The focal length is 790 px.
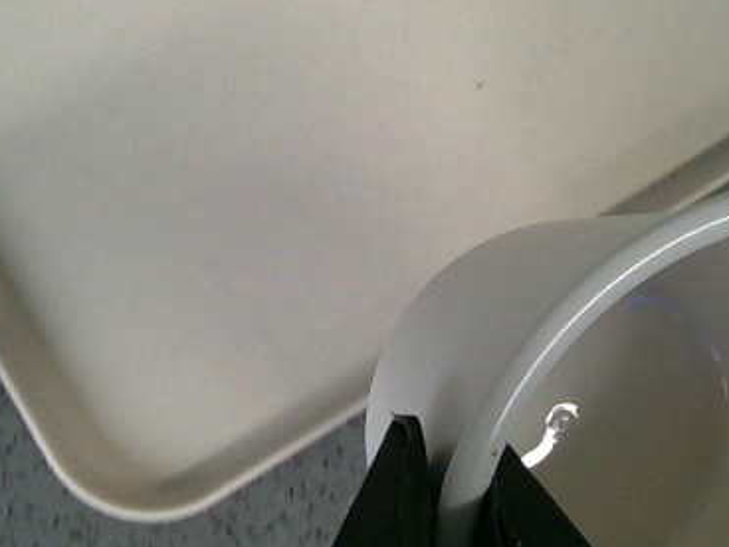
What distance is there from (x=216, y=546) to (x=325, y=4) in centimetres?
16.3

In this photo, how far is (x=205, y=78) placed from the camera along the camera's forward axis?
0.24m

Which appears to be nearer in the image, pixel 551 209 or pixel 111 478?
pixel 111 478

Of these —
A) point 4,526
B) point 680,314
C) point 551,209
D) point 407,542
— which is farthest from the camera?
point 551,209

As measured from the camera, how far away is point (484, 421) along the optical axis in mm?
78

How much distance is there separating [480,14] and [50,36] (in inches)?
5.18

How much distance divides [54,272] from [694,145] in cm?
19.8

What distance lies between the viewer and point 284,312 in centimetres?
23.0

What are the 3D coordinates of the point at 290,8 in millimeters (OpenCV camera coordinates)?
(-23, -81, 243)

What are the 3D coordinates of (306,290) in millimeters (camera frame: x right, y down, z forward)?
(-17, 5, 232)

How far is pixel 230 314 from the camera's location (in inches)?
9.02

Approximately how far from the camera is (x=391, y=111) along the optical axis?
24.0 centimetres

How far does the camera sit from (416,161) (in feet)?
0.78

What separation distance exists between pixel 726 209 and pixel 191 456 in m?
0.18

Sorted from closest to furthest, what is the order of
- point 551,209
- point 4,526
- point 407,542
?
1. point 407,542
2. point 4,526
3. point 551,209

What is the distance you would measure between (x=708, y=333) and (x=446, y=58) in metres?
0.12

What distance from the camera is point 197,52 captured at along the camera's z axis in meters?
0.24

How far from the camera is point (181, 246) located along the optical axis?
23.1cm

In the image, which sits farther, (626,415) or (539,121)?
(539,121)

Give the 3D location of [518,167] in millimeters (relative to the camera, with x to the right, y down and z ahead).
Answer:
(47, -32, 241)

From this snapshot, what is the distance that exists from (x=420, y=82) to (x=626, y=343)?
0.364 feet

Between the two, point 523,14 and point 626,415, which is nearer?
point 626,415

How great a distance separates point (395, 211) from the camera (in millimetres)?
236
